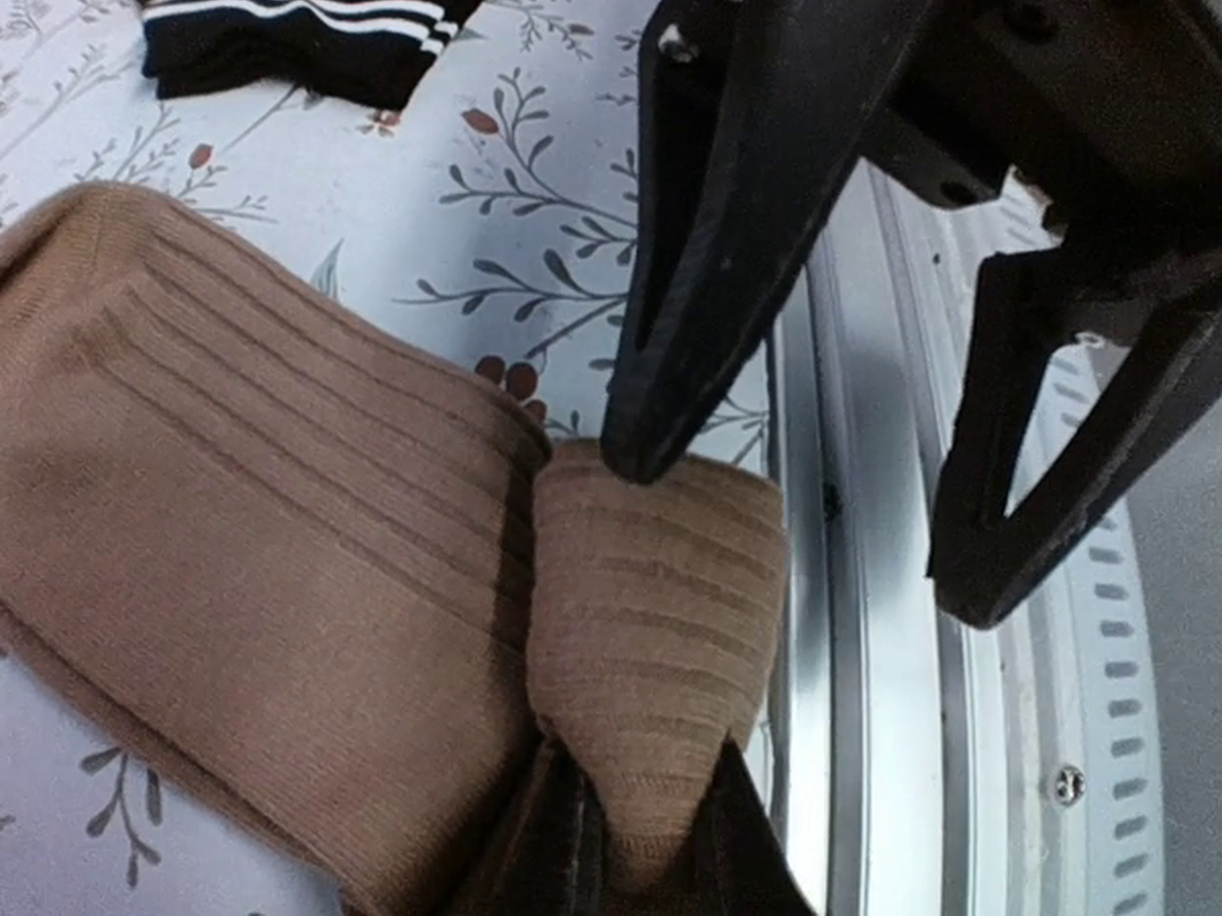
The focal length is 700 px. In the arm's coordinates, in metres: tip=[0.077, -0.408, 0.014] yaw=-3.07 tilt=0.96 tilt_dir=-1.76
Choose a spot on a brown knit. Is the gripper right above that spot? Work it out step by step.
Brown knit: pixel (266, 509)
Spot straight below the gripper: (649, 768)
Offset right in the image ≈ -0.061 m
Offset up in the image ≈ 0.035 m
Image right, in the arm's axes = (cos(yaw), sin(yaw)) = (cos(-3.07), sin(-3.07)) = (-0.997, -0.072)
Image up, in the arm's axes = (-sin(yaw), cos(yaw)) = (0.072, -0.997)
Move = offset right · image right + offset up · image up = -0.061 · (-0.997, -0.072) + 0.035 · (0.072, -0.997) = (0.063, -0.031) m
Target = tip + move = (0.077, -0.408) + (0.063, -0.031) = (0.140, -0.439) m
Distance to move = √(0.063² + (-0.031)²) = 0.070 m
Lined up (within 0.02 m)? 0.070 ≥ 0.02, so no
